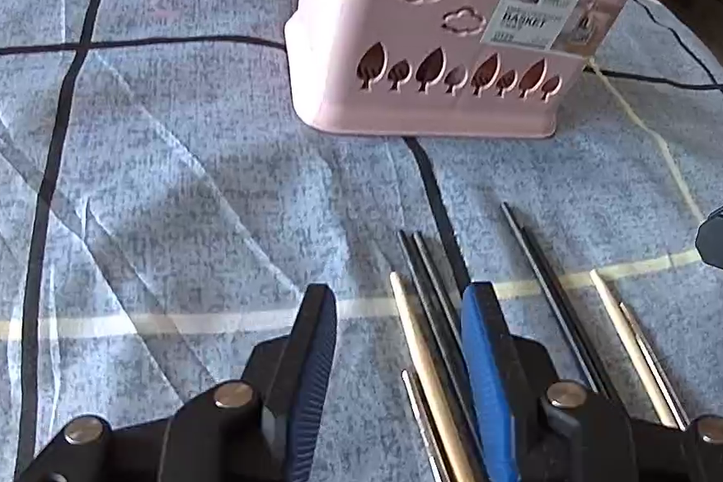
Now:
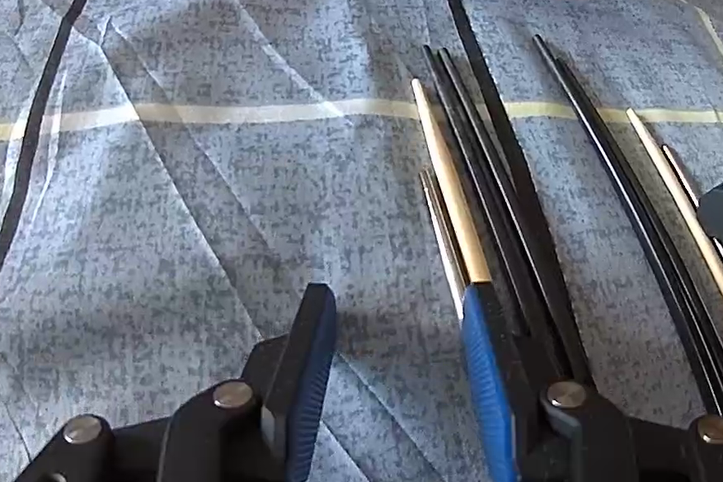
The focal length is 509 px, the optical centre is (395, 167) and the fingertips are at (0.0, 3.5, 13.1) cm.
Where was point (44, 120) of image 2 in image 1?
[40, 322]
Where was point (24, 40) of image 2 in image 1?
[1, 217]
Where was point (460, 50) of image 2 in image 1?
[432, 229]
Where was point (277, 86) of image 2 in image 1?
[264, 288]
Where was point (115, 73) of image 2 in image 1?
[104, 276]
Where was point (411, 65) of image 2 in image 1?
[388, 253]
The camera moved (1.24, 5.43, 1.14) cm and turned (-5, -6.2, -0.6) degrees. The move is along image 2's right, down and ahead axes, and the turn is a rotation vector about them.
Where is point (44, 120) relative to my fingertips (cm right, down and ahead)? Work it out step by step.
In image 1: (40, 322)
Lens distortion: too large to triangulate
Estimated depth ≈ 14.0 cm
Right of the camera ≈ -11.7 cm
Down from the camera ≈ -1.6 cm
From the fingertips = (right, down, depth) - fingertips = (-11.7, -1.6, 14.0) - (0.0, 3.5, 13.1) = (-11.7, -5.1, 0.9) cm
Between the fingers? no
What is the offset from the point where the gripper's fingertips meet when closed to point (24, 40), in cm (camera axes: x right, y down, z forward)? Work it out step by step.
In image 1: (1, 217)
Lens distortion: too large to triangulate
Estimated depth ≈ 15.8 cm
Right of the camera ≈ -14.8 cm
Down from the camera ≈ -5.1 cm
From the fingertips = (right, down, depth) - fingertips = (-14.8, -5.1, 15.8) - (0.0, 3.5, 13.1) = (-14.8, -8.6, 2.7) cm
Between the fingers? no
